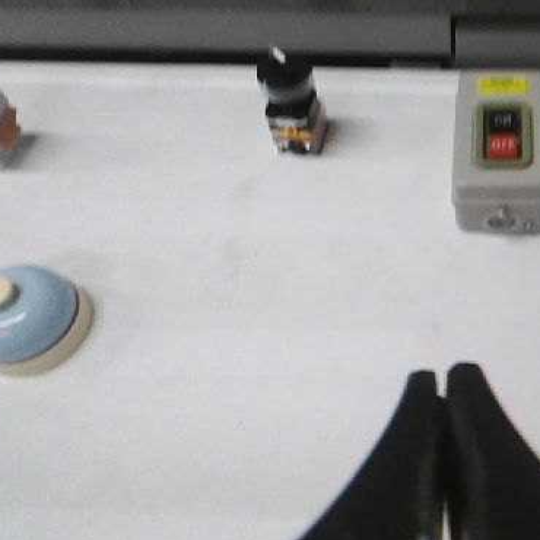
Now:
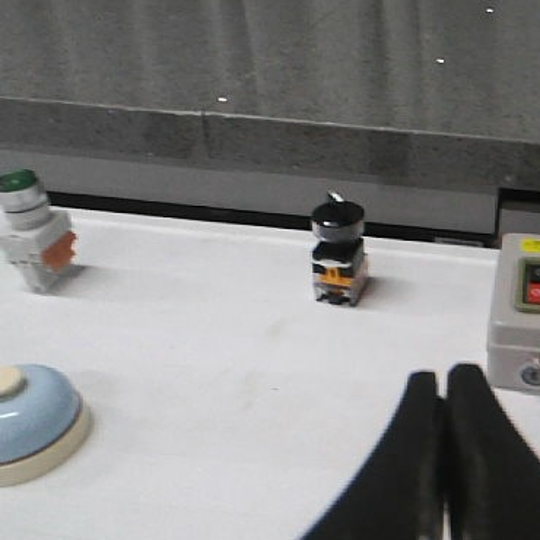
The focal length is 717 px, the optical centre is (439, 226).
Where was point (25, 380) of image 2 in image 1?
[17, 286]
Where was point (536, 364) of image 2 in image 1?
[500, 215]
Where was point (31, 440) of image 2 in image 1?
[41, 341]
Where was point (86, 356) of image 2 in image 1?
[66, 239]
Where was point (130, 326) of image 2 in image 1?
[100, 200]
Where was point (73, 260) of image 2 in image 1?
[21, 134]
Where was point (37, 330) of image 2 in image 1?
[8, 214]
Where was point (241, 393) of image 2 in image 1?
[225, 262]
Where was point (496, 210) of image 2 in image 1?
[450, 33]
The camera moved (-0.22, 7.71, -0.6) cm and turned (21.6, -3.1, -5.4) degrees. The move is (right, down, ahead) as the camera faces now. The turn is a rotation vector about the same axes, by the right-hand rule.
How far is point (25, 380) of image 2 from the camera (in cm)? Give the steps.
Match in image 1: (17, 286)
Lens distortion: small
With the camera's turn undone = (17, 286) rotated by (-21.6, 3.1, 5.4) degrees = (13, 531)
Disparity in y = 531 - 380 = 151 px
Pixels from centre = 531 - 226 = 305 px
Depth = (focal length * move down - pixels from centre * move ahead) / disparity = (717 * 7.71 - 305 * (-0.6)) / 151 = (5528.07 - (-183)) / 151 = 5711.07 / 151 = 37.8 cm
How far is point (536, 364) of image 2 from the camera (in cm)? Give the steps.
Match in image 1: (500, 215)
Lens distortion: small
With the camera's turn undone = (500, 215) rotated by (-21.6, 3.1, 5.4) degrees = (533, 506)
Disparity in y = 506 - 364 = 142 px
Pixels from centre = 506 - 226 = 280 px
Depth = (focal length * move down - pixels from centre * move ahead) / disparity = (717 * 7.71 - 280 * (-0.6)) / 142 = (5528.07 - (-168)) / 142 = 5696.07 / 142 = 40.1 cm
